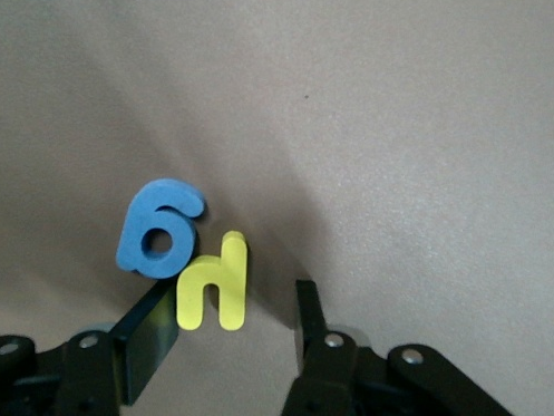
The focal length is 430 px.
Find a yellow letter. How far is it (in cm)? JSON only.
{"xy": [226, 270], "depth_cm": 14.0}
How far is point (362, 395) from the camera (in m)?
0.105
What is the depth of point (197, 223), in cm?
14.6
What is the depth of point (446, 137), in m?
0.145
